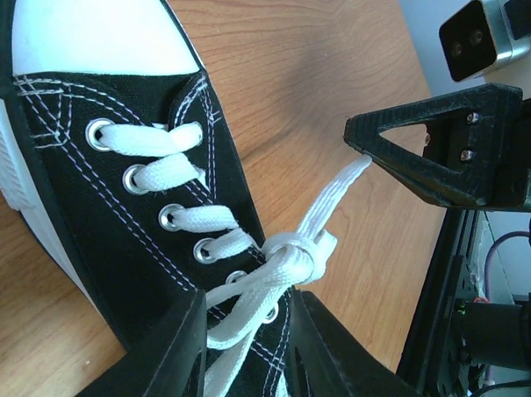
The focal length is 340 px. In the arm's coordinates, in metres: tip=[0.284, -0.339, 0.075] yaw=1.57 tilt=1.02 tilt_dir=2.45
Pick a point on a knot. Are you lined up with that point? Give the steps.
Knot: at (319, 248)
Spot straight below the gripper: (136, 304)
Offset right in the picture ~ 0.039 m
Offset up in the picture ~ 0.021 m
Picture right, in the arm's axes = (cos(yaw), sin(yaw)) = (cos(1.57), sin(1.57)) = (0.001, 1.000)
Picture up, in the arm's axes = (-sin(yaw), cos(yaw)) = (-1.000, 0.001)
Move = offset right * picture right + offset up * picture up = 0.039 * (0.001, 1.000) + 0.021 * (-1.000, 0.001) = (-0.021, 0.039) m
Target = tip + move = (0.284, -0.339) + (-0.021, 0.039) = (0.263, -0.300) m
Distance to move = sqrt((-0.021)**2 + 0.039**2) = 0.044 m
Lined up (within 0.02 m)? 0.044 >= 0.02, so no
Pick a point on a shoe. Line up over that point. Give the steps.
Shoe: at (108, 145)
Spot straight below the gripper: (136, 304)
Offset right in the picture ~ -0.035 m
Offset up in the picture ~ 0.047 m
Picture right, in the arm's axes = (cos(yaw), sin(yaw)) = (cos(1.57), sin(1.57)) = (0.001, 1.000)
Picture up, in the arm's axes = (-sin(yaw), cos(yaw)) = (-1.000, 0.001)
Move = offset right * picture right + offset up * picture up = -0.035 * (0.001, 1.000) + 0.047 * (-1.000, 0.001) = (-0.047, -0.035) m
Target = tip + move = (0.284, -0.339) + (-0.047, -0.035) = (0.237, -0.374) m
Distance to move = sqrt((-0.047)**2 + (-0.035)**2) = 0.059 m
Already lined up (within 0.02 m)? 0.059 >= 0.02, so no
